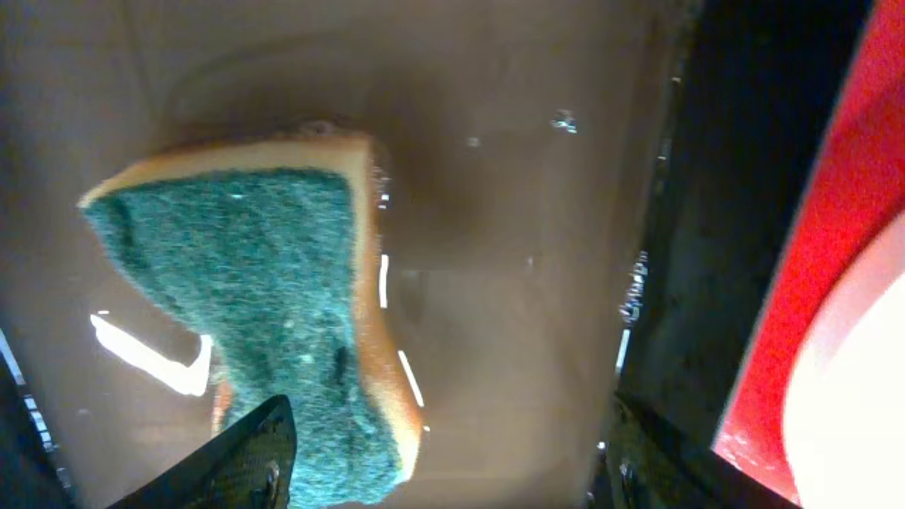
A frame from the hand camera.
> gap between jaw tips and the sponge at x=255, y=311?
5.3 centimeters.
